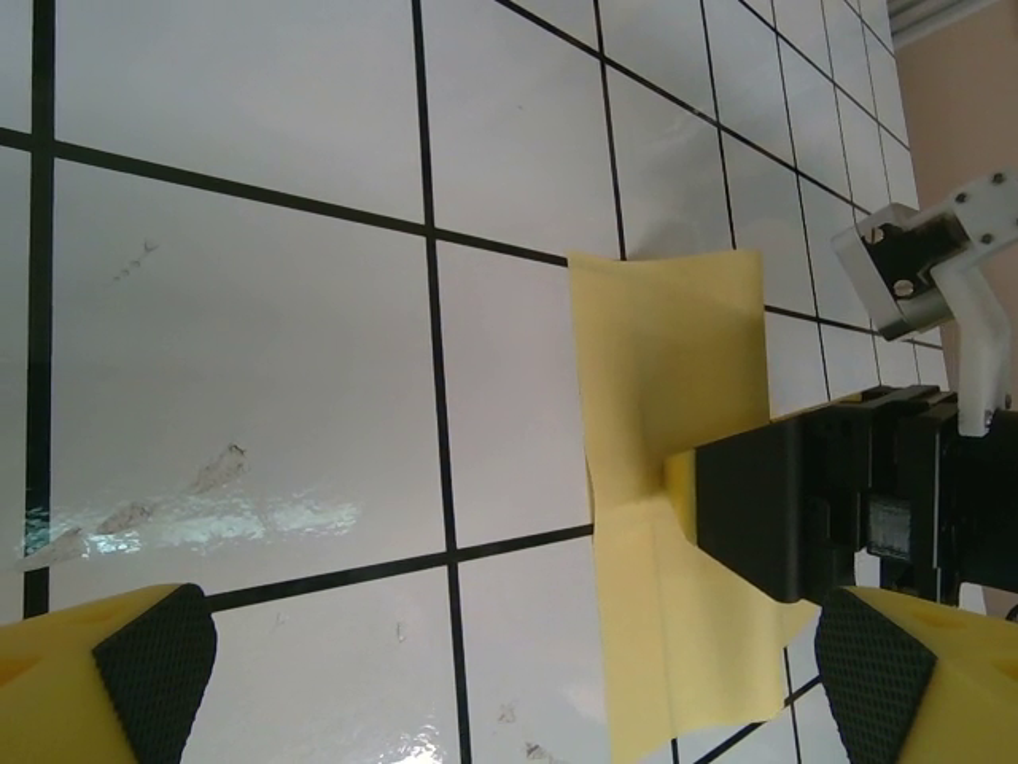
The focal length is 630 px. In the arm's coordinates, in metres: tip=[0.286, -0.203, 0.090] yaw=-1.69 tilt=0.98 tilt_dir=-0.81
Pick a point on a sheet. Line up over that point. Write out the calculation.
Sheet: pixel (668, 366)
Spot straight below the gripper: (283, 582)
Error right in the picture ≈ 0.166 m
Error up in the picture ≈ 0.082 m
Picture right, in the arm's axes = (cos(yaw), sin(yaw)) = (cos(-1.69), sin(-1.69)) = (-0.119, -0.993)
Picture up, in the arm's axes = (-sin(yaw), cos(yaw)) = (0.993, -0.119)
Move = error right × picture right + error up × picture up = 0.166 × (-0.119, -0.993) + 0.082 × (0.993, -0.119) = (0.062, -0.175) m
Target = tip + move = (0.286, -0.203) + (0.062, -0.175) = (0.348, -0.378) m
Distance to move = √(0.062² + (-0.175)²) = 0.186 m
Lined up to begin with (within 0.02 m)? 0.186 ≥ 0.02, so no
